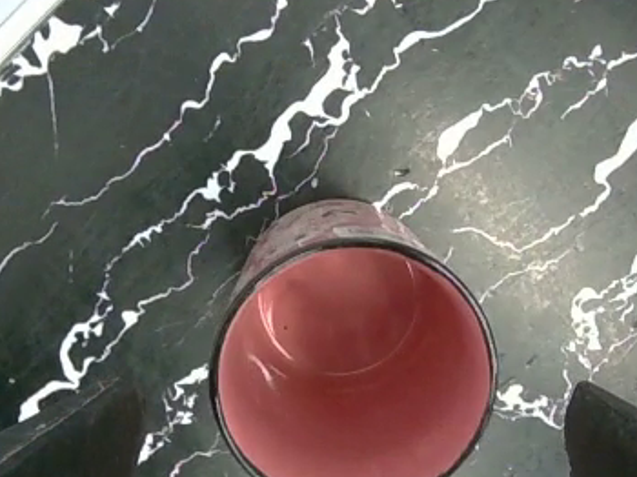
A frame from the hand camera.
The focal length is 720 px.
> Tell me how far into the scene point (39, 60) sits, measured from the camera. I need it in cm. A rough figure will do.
31
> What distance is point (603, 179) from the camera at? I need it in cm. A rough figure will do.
32
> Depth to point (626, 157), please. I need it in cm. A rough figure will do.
32
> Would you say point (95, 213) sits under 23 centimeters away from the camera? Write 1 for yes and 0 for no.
0
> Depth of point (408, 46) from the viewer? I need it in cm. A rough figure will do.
31
